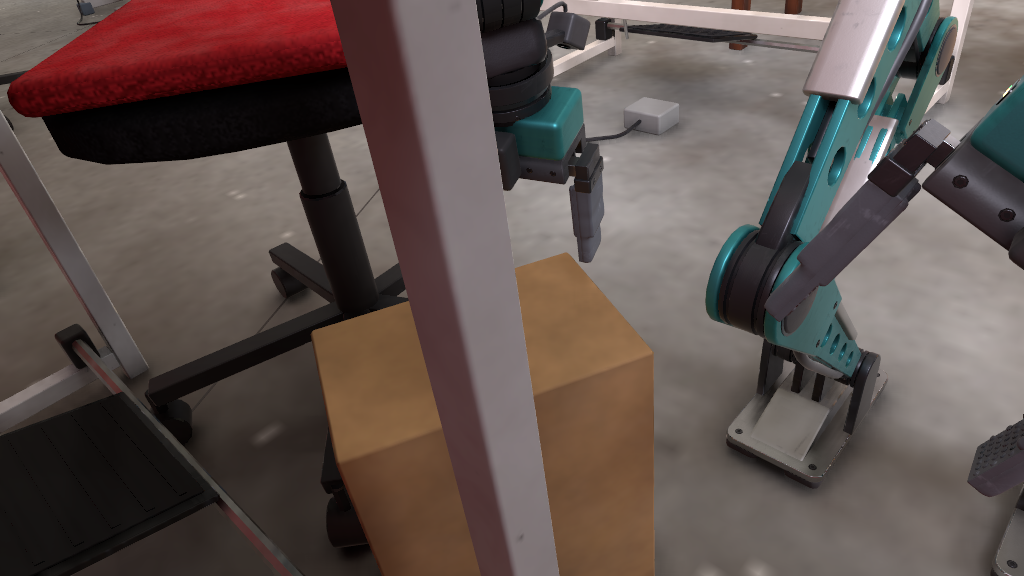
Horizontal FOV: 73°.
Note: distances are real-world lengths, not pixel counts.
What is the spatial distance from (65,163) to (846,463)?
2.016m

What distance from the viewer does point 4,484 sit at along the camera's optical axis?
704mm

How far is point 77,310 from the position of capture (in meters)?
1.260

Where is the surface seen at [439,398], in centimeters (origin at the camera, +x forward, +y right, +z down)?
(28.5, -3.0, 4.6)

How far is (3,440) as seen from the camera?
2.510ft

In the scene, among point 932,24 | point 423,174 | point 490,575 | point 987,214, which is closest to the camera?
point 423,174

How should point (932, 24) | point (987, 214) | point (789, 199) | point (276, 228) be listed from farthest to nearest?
point (276, 228)
point (932, 24)
point (789, 199)
point (987, 214)

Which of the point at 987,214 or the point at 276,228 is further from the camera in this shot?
the point at 276,228

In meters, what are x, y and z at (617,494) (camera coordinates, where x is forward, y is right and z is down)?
(0.586, 0.090, 0.176)

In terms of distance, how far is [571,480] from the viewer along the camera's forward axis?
0.554 meters

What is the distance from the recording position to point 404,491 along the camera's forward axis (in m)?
0.494

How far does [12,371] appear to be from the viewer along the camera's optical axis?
113.2 centimetres

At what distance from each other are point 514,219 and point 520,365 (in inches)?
42.15

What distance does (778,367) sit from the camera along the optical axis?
33.98 inches

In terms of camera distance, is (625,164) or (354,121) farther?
(625,164)

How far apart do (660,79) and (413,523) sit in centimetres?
159.1

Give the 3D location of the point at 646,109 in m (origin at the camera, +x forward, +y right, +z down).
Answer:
(1.565, 0.306, -0.406)

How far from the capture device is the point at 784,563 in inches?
27.57

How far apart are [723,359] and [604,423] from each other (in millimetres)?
474

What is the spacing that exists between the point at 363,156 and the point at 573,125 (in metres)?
1.278

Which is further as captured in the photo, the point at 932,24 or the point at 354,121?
the point at 932,24

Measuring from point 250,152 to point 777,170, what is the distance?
1279 mm

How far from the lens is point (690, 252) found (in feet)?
3.838
